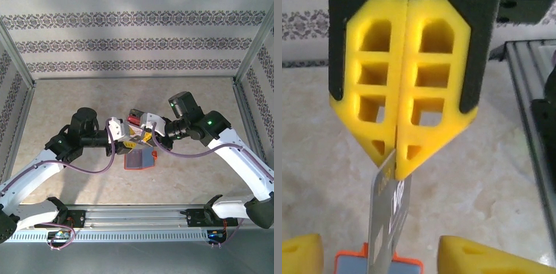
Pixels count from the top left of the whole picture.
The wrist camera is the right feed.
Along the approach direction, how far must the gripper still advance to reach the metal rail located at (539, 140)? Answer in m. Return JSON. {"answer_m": 0.345}
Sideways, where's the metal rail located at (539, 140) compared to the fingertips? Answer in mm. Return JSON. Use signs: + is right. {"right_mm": 253}
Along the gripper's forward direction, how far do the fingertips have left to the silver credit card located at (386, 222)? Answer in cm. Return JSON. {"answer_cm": 1.2}
